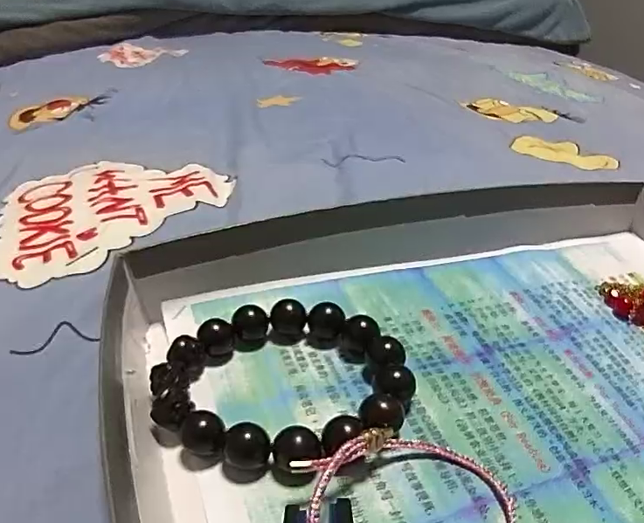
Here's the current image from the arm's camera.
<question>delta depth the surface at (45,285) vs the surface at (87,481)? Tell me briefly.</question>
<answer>Roughly 9.0 cm.</answer>
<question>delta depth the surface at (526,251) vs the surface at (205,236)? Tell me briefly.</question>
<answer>Roughly 4.9 cm.</answer>
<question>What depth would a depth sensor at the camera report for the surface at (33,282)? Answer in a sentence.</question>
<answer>I'd say 23.4 cm.</answer>
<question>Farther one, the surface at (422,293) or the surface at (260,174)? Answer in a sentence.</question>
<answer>The surface at (260,174) is farther.</answer>
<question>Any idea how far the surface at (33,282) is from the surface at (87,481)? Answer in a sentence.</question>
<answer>I get 12.8 cm.</answer>
